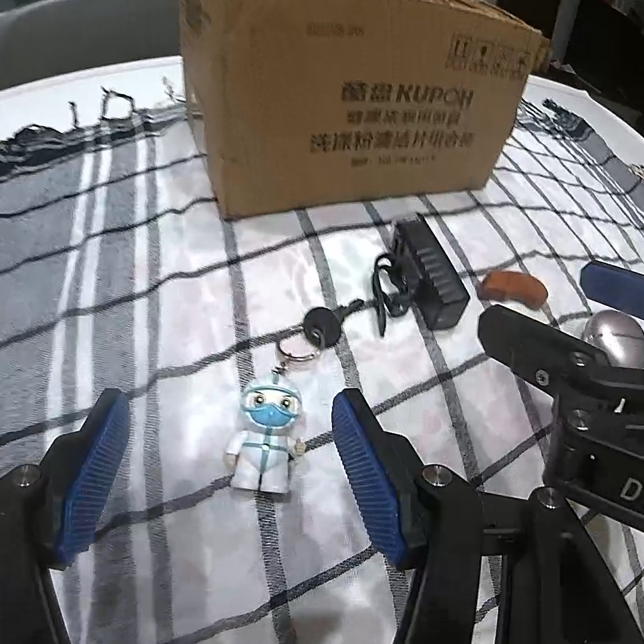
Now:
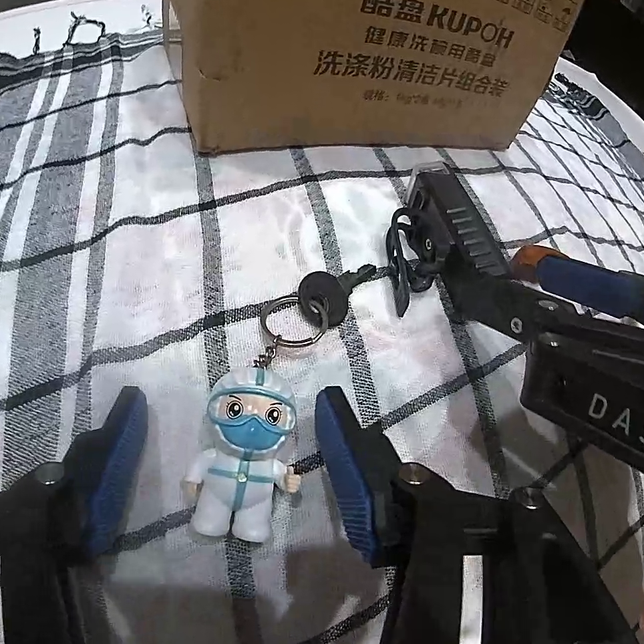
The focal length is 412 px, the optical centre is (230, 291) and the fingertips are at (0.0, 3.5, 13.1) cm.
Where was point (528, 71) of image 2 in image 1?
[491, 120]
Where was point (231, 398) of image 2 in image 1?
[256, 393]
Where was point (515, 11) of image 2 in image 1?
[472, 73]
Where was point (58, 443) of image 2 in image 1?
[133, 436]
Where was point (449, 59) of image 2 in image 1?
[419, 124]
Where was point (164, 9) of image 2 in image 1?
[186, 92]
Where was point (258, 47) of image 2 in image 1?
[264, 137]
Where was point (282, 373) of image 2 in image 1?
[293, 379]
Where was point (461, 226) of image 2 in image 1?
[428, 263]
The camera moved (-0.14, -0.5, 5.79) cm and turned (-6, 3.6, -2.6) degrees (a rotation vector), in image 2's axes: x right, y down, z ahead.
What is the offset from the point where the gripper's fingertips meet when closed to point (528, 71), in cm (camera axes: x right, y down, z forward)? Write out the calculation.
In image 1: (491, 120)
Lens distortion: too large to triangulate
Depth by eye ≈ 17.6 cm
Right of the camera ≈ 18.4 cm
Down from the camera ≈ -13.6 cm
Offset = (right, down, depth) − fingertips = (18.4, -13.6, 17.6) − (0.0, 3.5, 13.1) = (18.4, -17.1, 4.5) cm
Between the fingers? no
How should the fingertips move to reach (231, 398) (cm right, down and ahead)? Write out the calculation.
In image 1: (256, 393)
Lens distortion: small
Corrected for the turn = (256, 393) rotated by (6, -3.6, 2.6) degrees = (226, 349)
Shift in y = 349 − 398 = -49 px
Pixels from centre = 349 − 291 = 58 px
Depth = (focal length × move down − pixels from centre × move ahead) ÷ shift = (412 × (-0.5) − 58 × 5.79) ÷ (-49) = (-206 − 335.82) ÷ (-49) = -541.82 ÷ (-49) = 11.1 cm
Right of the camera = (x − centre x) × depth ÷ focal length = (231 − 230) × 11.1 ÷ 412 = 0.0 cm
Down from the camera = (y − centre y) × depth ÷ focal length = (398 − 291) × 11.1 ÷ 412 = 2.9 cm
Offset = (right, down, depth) − fingertips = (0.0, 2.9, 11.1) − (0.0, 3.5, 13.1) = (0.0, -0.6, -2.0) cm
Between the fingers? maybe
